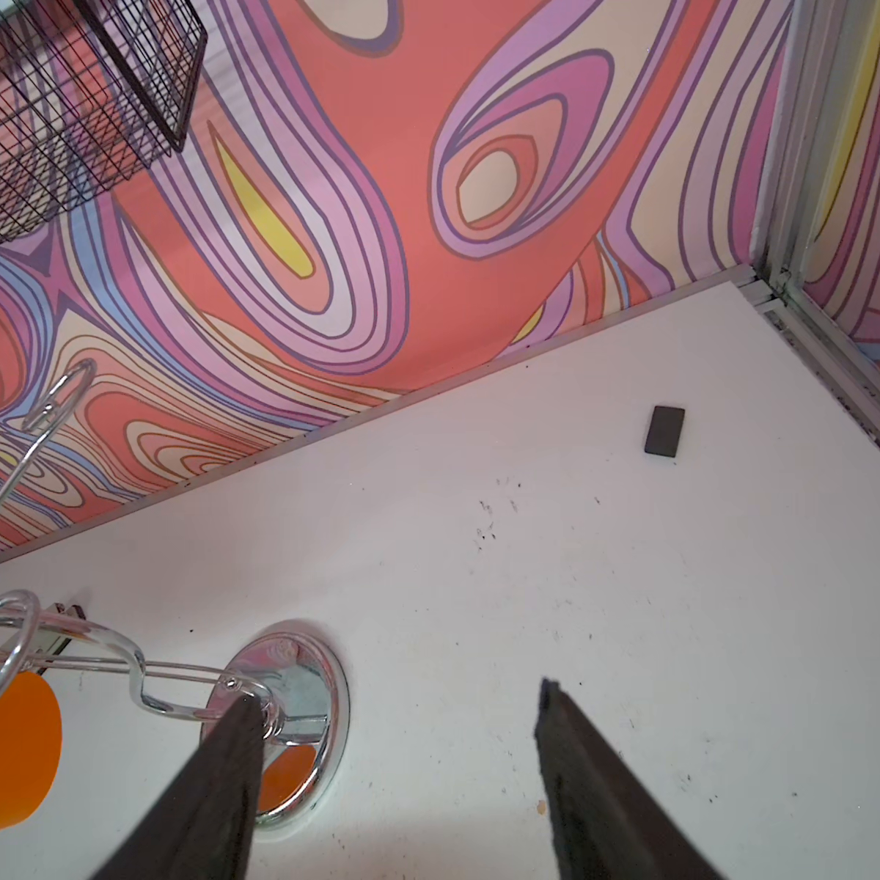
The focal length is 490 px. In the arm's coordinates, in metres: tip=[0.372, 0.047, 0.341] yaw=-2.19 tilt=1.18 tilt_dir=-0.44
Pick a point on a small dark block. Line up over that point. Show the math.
Small dark block: pixel (666, 426)
Where the gripper would land: (574, 819)
Offset right in the image ≈ 0.143 m
Offset up in the image ≈ 0.266 m
Image right, in the arm's axes = (cos(yaw), sin(yaw)) = (cos(-2.19), sin(-2.19)) = (-0.580, -0.814)
Image up, in the arm's axes = (-sin(yaw), cos(yaw)) = (0.814, -0.580)
Move = offset right × image right + offset up × image up = 0.143 × (-0.580, -0.814) + 0.266 × (0.814, -0.580) = (0.134, -0.271) m
New position = tip + move = (0.372, 0.047) + (0.134, -0.271) = (0.506, -0.224) m
Distance to move = √(0.134² + (-0.271)²) = 0.302 m
Lined up before the move (within 0.02 m)? 0.302 ≥ 0.02, so no
